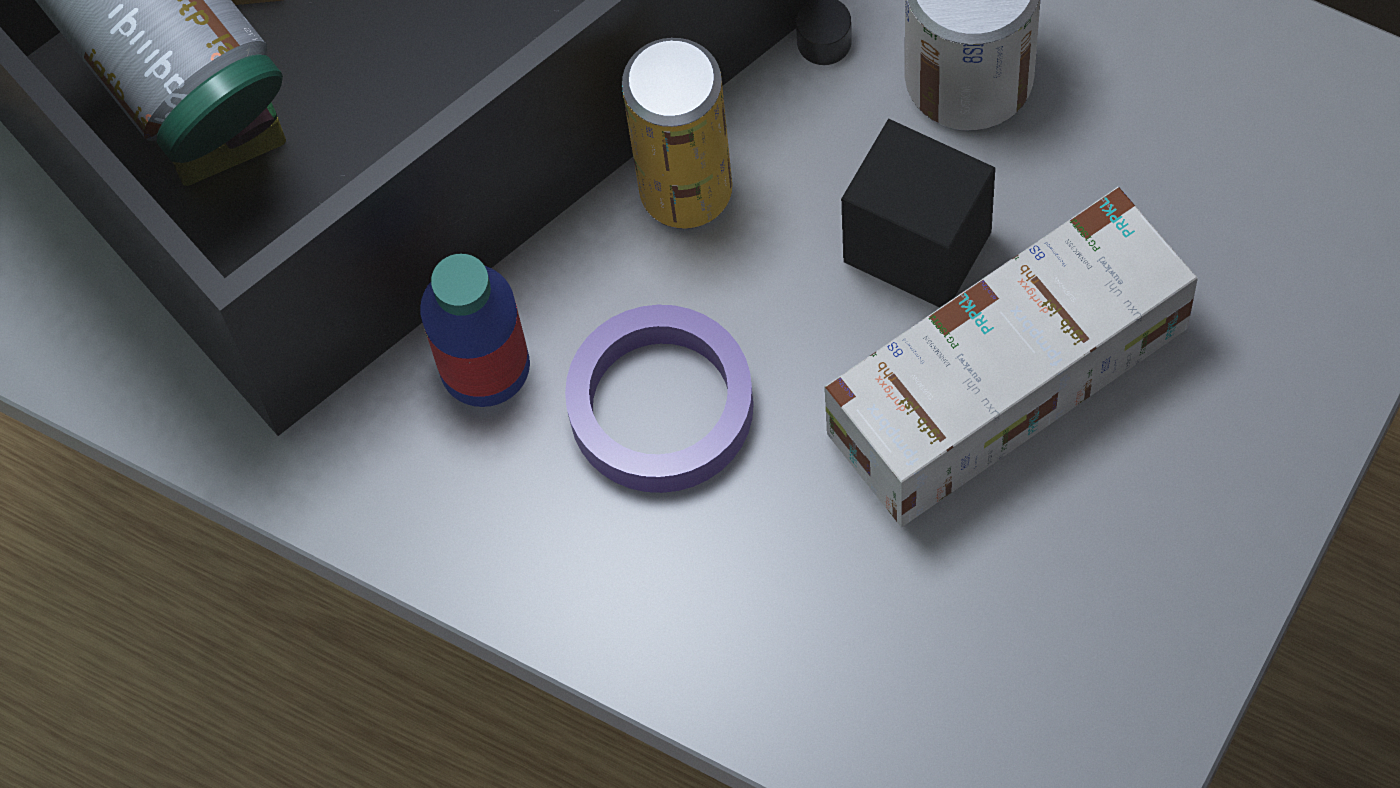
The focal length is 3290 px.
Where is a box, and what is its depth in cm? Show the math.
Position in the image: (1009, 356)
Edges: (852, 464), (1168, 245)
Size in pixels = sqrt((1168 - 852)^2 + (464 - 245)^2) = 384 px
Actual size ≈ 20.6 cm
Depth = focal length * actual size / size in pixels = 3290 * 20.6 / 384 = 176.5 cm
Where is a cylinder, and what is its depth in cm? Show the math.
Position in the image: (823, 31)
Edges: (796, 32), (851, 32)
Size in pixels = 851 - 796 = 55 px
Actual size ≈ 3.1 cm
Depth = focal length * actual size / size in pixels = 3290 * 3.1 / 55 = 185.4 cm
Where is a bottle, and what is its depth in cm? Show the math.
Position in the image: (474, 332)
Edges: (429, 342), (519, 317)
Size in pixels = sqrt((519 - 429)^2 + (342 - 317)^2) = 93 px
Actual size ≈ 5.0 cm
Depth = focal length * actual size / size in pixels = 3290 * 5.0 / 93 = 176.9 cm
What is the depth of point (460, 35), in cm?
191.5
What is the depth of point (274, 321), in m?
1.721
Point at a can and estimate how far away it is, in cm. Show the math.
Position in the image: (678, 132)
Edges: (631, 140), (726, 126)
Size in pixels = sqrt((726 - 631)^2 + (140 - 126)^2) = 96 px
Actual size ≈ 5.2 cm
Depth = focal length * actual size / size in pixels = 3290 * 5.2 / 96 = 178.2 cm
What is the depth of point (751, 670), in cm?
175.8
